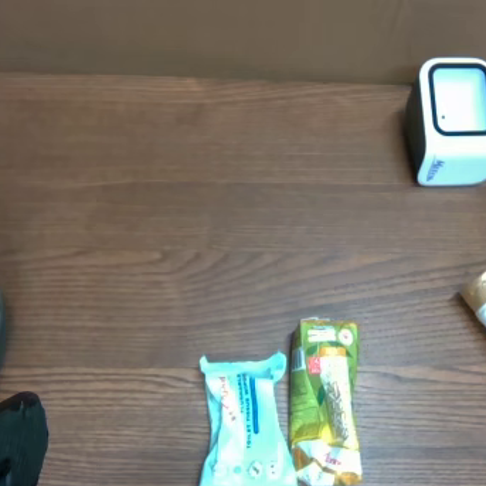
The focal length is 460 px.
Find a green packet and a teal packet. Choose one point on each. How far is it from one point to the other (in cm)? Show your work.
Green packet: at (326, 339), depth: about 39.9 cm
Teal packet: at (247, 481), depth: about 36.6 cm
Offset in the image plane: about 12.6 cm
Depth offset = 39.9 - 36.6 = 3.3 cm
Straight-line distance = sqrt(offset in the image plane^2 + depth offset^2) = sqrt(12.6^2 + 3.3^2) = 13.0 cm
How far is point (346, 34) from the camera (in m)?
0.550
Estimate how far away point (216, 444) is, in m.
0.380
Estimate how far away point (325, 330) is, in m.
0.403
